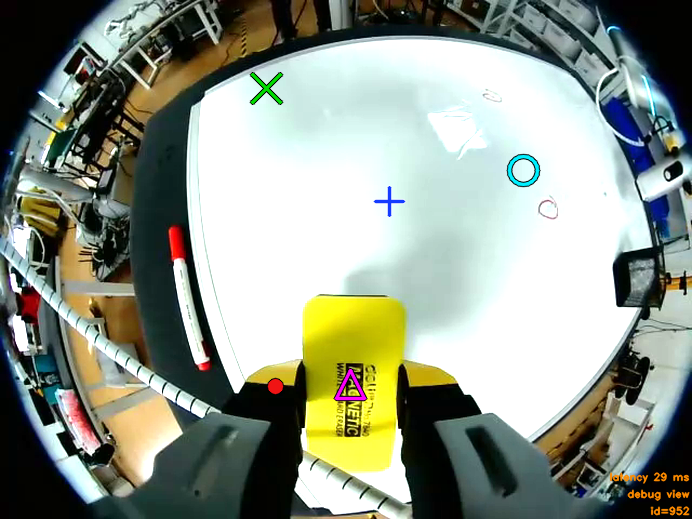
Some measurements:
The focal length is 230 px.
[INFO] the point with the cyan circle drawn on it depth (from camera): 7.1 inches
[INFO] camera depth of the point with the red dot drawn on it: 2.9 inches
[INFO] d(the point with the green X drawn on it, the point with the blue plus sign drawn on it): 8.4 inches
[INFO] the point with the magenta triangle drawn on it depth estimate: 3.6 inches
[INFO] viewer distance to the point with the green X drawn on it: 7.9 inches
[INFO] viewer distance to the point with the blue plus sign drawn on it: 7.1 inches
